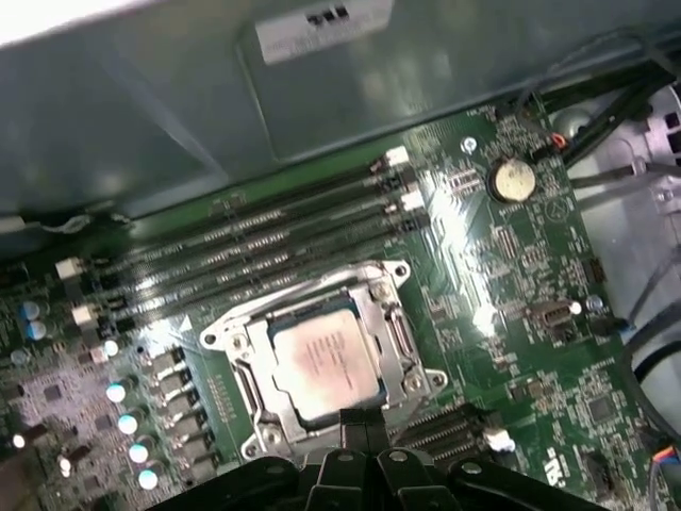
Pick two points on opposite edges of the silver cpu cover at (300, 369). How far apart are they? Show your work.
Physical size ≈ 8.2 cm
Edges: (240, 390), (409, 332)
Apparent size = √((409 − 240)² + (390 − 332)²) = 179 px
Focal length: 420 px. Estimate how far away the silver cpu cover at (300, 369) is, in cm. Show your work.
Depth = focal length × physical size ÷ apparent size = 420 × 8.2 ÷ 179 = 19.2 cm
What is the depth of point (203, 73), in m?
0.092
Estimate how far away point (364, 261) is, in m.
0.198
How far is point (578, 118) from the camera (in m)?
0.224
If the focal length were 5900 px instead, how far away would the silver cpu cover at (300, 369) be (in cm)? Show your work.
Depth = focal length × physical size ÷ apparent size = 5900 × 8.2 ÷ 179 = 270.3 cm
